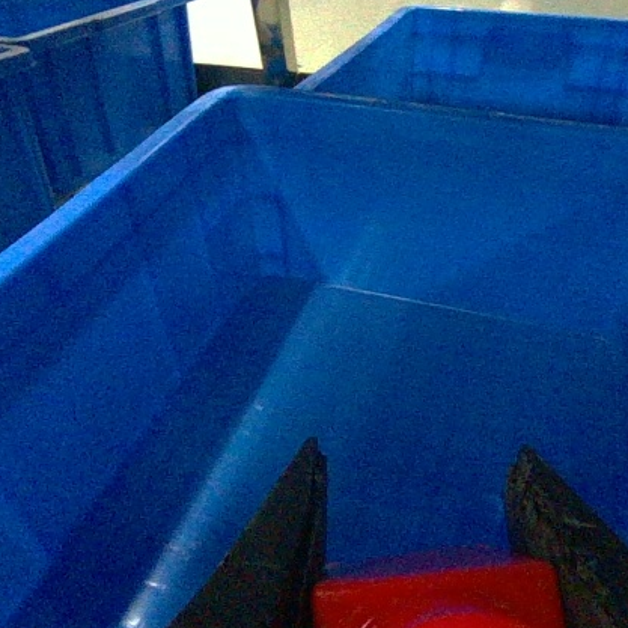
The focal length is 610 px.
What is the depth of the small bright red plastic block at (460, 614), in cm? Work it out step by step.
Real span ≈ 3.1 cm
Edge pixels: (314, 614), (562, 614)
Span in the image = 562 − 314 = 248 px
Distance from the camera = focal length × real span ÷ span in the image = 610 × 3.1 ÷ 248 = 7.6 cm
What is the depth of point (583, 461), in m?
0.380
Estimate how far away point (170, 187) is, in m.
0.367
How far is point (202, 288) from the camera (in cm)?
43.0
